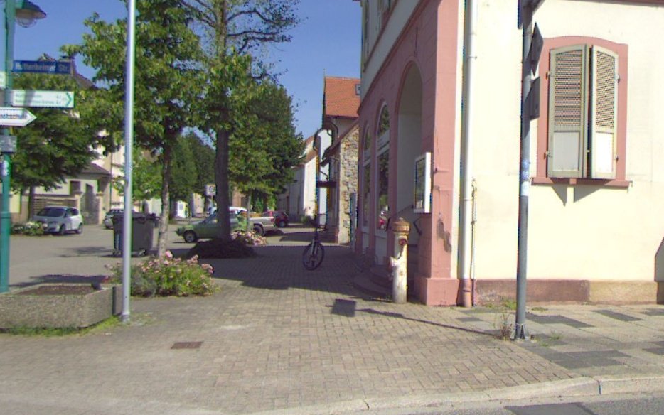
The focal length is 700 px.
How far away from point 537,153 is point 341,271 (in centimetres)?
567

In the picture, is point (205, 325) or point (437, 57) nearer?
point (205, 325)

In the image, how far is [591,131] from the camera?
9969 mm

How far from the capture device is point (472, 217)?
10047 mm

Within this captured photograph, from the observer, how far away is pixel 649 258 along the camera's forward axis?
33.5ft

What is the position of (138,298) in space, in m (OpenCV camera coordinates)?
(-2.67, 1.23, 10.17)

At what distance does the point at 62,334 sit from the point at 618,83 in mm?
8133

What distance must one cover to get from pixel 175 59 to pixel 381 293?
5.19 metres

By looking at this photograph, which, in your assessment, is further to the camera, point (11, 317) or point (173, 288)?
point (173, 288)

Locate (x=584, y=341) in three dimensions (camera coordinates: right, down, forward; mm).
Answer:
(2599, 1323, 6933)

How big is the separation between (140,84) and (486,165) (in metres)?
5.31

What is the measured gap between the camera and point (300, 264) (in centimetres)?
1639

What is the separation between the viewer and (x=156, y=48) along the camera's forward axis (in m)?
11.6

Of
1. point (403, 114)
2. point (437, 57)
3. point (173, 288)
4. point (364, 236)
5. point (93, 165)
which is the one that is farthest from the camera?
point (93, 165)

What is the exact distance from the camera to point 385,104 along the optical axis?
48.7 feet

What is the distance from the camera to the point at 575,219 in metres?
10.1

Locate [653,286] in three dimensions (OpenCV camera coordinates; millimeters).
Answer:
(4903, 1161, 10170)

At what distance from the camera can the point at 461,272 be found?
390 inches

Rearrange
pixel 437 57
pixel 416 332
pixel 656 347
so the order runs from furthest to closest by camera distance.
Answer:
pixel 437 57
pixel 416 332
pixel 656 347

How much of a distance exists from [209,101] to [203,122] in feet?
1.76

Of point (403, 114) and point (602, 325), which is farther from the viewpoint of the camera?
point (403, 114)

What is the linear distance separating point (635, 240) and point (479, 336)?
439 cm

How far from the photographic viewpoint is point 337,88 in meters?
39.5
